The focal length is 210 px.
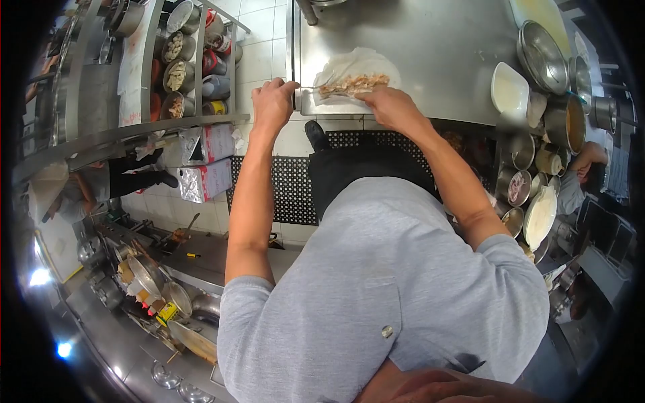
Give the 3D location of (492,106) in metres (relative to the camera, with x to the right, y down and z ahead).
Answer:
(0.449, -0.208, 0.411)

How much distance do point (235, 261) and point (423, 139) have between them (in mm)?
375

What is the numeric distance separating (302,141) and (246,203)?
986 millimetres

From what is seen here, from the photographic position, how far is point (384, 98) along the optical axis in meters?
0.338

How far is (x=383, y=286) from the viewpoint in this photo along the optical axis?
0.190m

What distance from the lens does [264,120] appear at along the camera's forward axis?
36.4cm

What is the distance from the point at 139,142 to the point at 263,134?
3.189ft

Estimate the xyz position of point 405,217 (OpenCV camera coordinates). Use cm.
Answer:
(10.8, 5.1, 27.8)

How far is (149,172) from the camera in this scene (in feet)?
4.437

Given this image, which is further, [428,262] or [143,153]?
[143,153]

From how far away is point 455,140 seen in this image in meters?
0.975

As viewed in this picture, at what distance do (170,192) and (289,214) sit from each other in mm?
1618

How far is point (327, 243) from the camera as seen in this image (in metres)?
0.287

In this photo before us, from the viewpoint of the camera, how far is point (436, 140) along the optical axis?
0.316m

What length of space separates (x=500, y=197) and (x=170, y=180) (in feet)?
7.362

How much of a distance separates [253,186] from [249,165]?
1.53 inches

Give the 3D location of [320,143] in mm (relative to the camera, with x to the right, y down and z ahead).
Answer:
(-55, -238, 1263)

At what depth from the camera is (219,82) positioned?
915mm

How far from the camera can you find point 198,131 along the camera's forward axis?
1.010 metres
